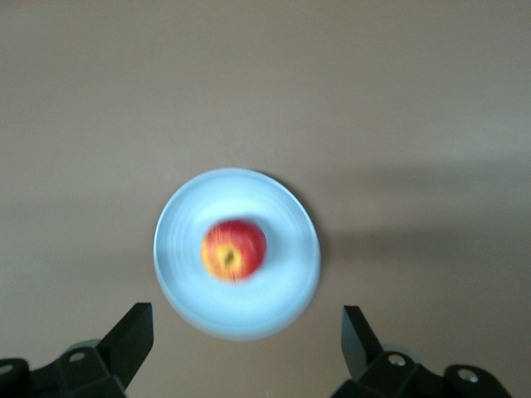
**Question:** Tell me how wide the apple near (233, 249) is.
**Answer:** 6.8 centimetres

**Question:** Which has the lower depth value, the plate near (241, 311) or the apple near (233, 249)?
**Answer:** the apple

